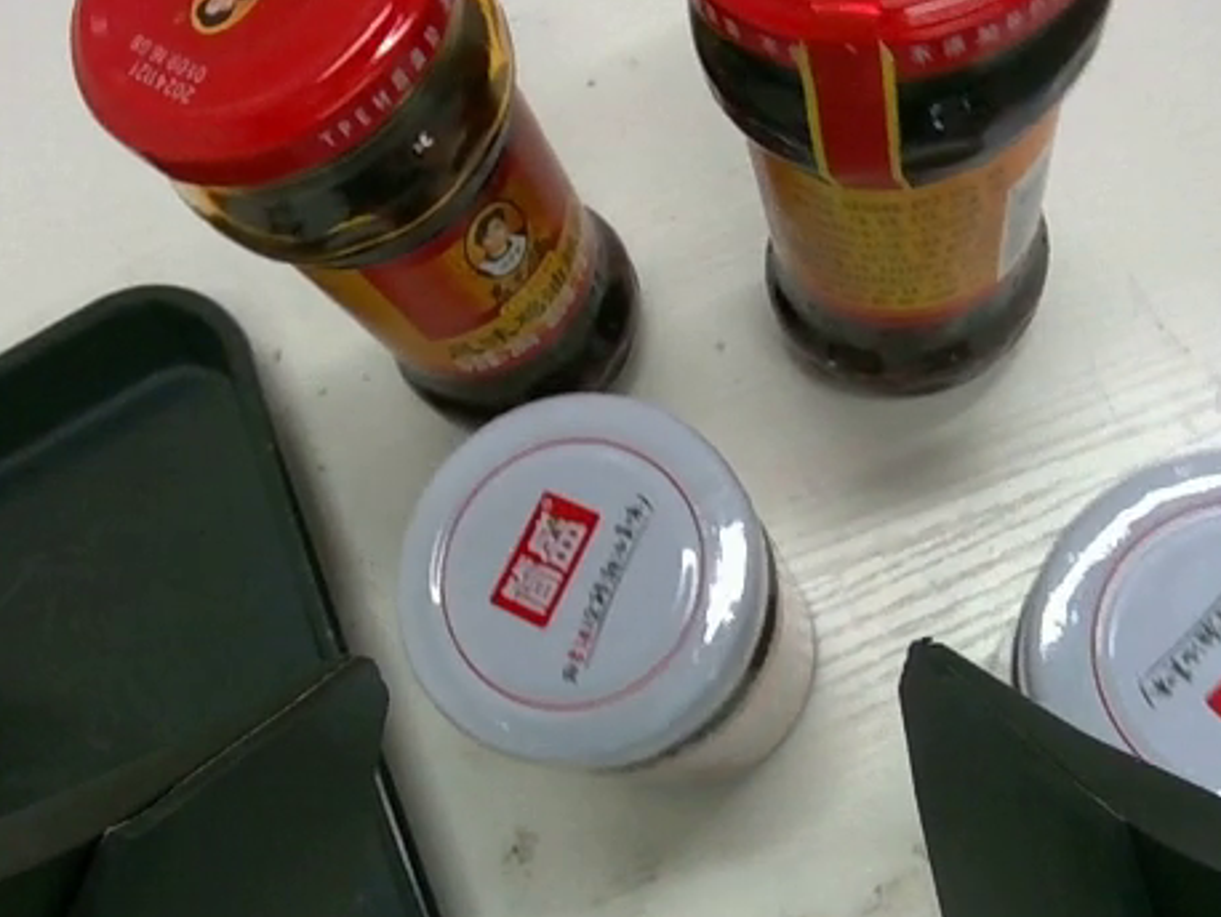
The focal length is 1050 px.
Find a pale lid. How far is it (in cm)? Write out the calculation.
Location: (582, 590)
Edge pixels: (525, 759), (643, 407)
Apparent span = sqrt((643 - 525)**2 + (759 - 407)**2) = 371 px
True span ~ 5.9 cm
Distance from the camera = focal length * true span / apparent span = 1050 * 5.9 / 371 = 16.7 cm
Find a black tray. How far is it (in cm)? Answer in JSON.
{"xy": [73, 598], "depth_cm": 30.1}
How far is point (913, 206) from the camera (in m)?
0.179
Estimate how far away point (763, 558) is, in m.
0.166
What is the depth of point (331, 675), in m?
0.132
